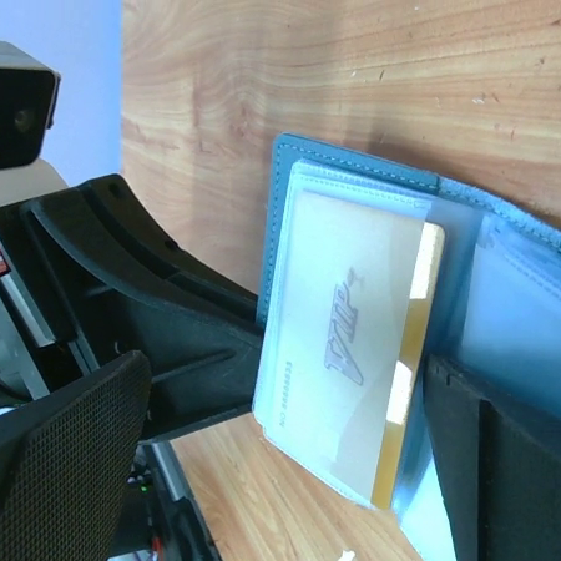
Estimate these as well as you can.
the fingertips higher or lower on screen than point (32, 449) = Higher
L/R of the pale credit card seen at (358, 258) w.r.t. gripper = Right
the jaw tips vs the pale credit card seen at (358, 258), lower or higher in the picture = Lower
